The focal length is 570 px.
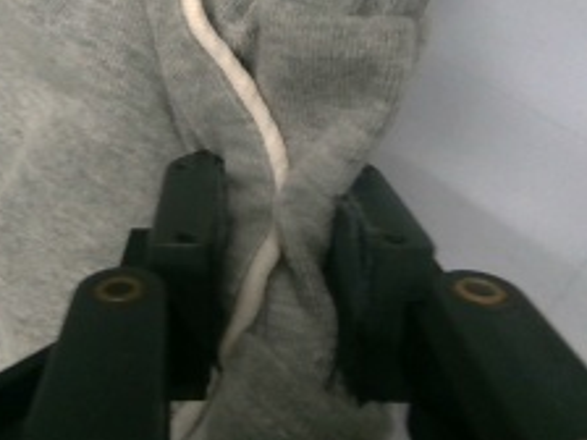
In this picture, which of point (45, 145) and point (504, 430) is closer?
point (504, 430)

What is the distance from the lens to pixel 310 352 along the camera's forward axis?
0.090m

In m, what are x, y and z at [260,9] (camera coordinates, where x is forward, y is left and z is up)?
(0.098, 0.006, 0.037)

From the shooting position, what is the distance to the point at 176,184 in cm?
9.1

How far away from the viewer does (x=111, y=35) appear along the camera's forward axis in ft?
0.360

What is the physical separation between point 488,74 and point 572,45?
16 mm

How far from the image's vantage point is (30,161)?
0.114 meters

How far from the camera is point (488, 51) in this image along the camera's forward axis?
114 millimetres

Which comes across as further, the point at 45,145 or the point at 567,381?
the point at 45,145

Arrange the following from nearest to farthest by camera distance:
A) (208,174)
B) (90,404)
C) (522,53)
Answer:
(90,404) → (208,174) → (522,53)

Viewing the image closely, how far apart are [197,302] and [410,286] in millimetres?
28

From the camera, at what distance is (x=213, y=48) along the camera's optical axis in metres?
0.098

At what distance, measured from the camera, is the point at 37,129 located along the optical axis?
115 mm

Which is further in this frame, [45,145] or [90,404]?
[45,145]

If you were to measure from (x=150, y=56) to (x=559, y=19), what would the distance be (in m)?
0.079

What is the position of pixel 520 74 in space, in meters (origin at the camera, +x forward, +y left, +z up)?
(0.112, -0.042, 0.028)

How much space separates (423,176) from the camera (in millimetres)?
112

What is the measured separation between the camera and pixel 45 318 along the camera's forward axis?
0.109 meters

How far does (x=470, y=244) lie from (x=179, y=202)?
0.182ft

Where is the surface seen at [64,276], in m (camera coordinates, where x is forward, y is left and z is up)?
(0.109, 0.046, -0.011)

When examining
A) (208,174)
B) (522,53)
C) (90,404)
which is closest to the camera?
(90,404)
